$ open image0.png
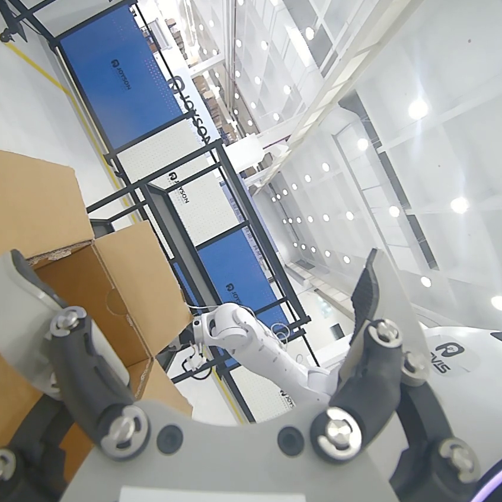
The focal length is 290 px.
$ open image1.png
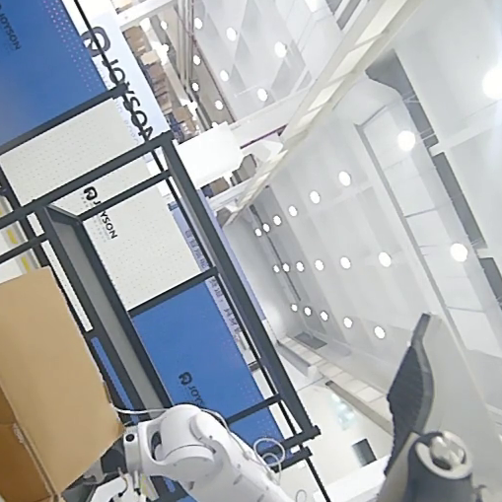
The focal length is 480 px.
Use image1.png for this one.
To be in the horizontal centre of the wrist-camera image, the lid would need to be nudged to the right.
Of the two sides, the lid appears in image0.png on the left.
